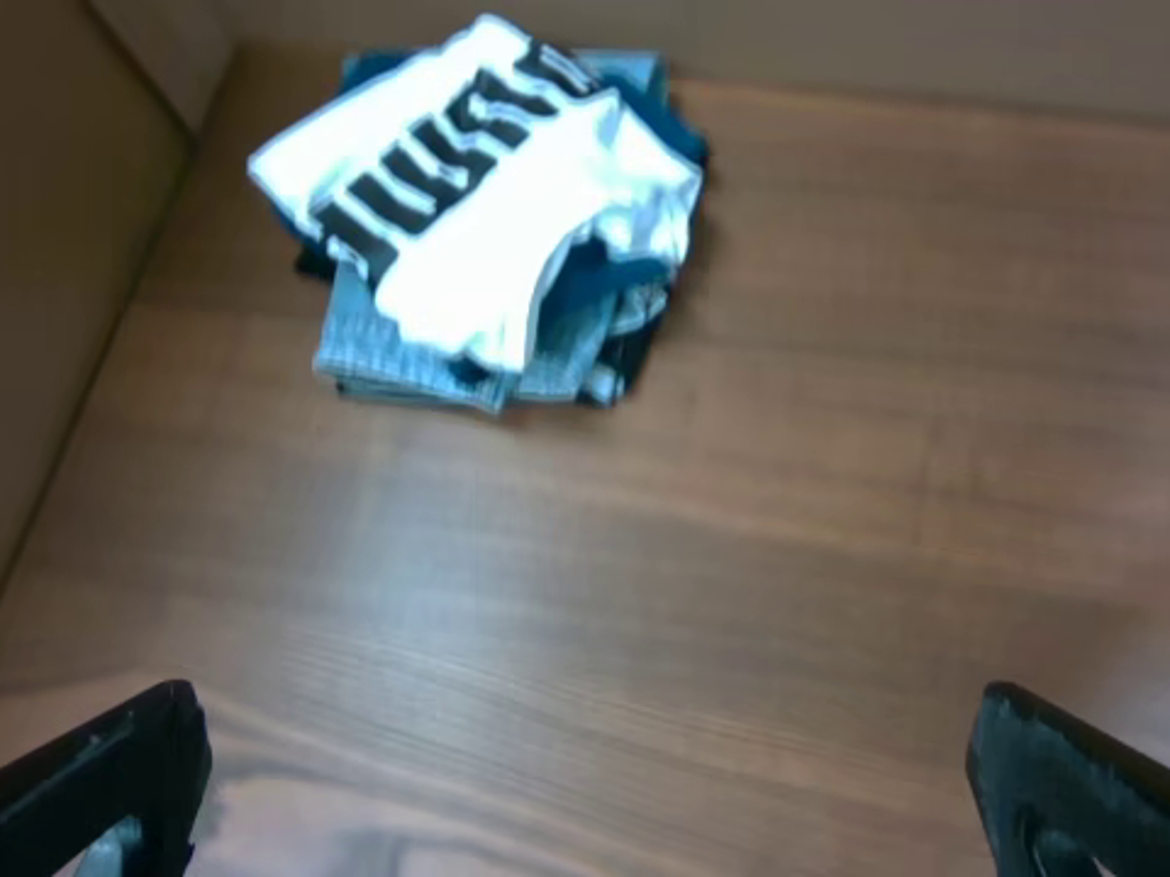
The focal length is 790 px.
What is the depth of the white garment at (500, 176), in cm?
53.6
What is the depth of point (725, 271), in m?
0.606
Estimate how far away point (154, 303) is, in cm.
64.5
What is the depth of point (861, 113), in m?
0.644
